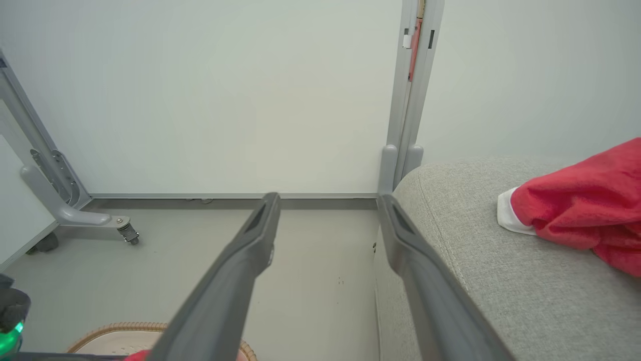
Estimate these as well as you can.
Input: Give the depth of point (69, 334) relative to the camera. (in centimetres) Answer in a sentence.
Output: The camera sees point (69, 334) at a depth of 48.4 centimetres.
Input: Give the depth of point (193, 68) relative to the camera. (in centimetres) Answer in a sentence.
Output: The camera sees point (193, 68) at a depth of 55.5 centimetres.
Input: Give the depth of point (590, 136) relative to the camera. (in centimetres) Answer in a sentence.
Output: The camera sees point (590, 136) at a depth of 60.4 centimetres.
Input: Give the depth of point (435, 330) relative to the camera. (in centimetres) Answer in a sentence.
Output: The camera sees point (435, 330) at a depth of 5.8 centimetres.
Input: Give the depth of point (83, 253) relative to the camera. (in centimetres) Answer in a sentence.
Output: The camera sees point (83, 253) at a depth of 66.6 centimetres.
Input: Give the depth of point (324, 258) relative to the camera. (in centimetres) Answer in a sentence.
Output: The camera sees point (324, 258) at a depth of 62.7 centimetres.
